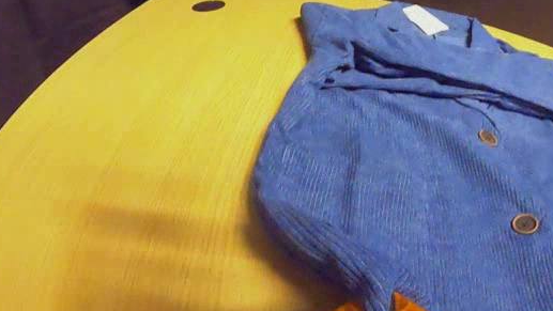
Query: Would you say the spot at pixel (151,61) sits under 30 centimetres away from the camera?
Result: No.
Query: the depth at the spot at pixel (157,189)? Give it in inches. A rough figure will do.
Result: 11
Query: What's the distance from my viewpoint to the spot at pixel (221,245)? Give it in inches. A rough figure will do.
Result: 9
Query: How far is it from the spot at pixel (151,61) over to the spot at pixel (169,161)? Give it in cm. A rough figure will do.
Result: 20
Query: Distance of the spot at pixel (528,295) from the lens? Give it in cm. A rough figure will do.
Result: 17
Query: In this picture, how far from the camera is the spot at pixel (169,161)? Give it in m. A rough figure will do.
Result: 0.29
